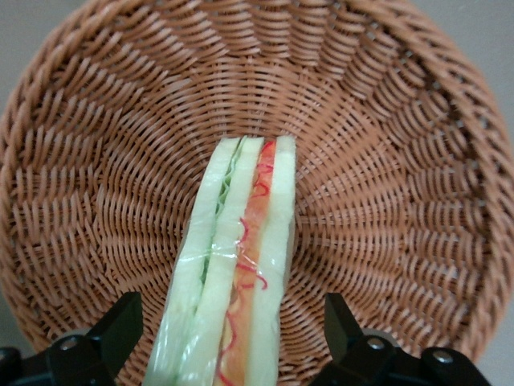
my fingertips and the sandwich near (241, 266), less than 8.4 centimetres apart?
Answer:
yes
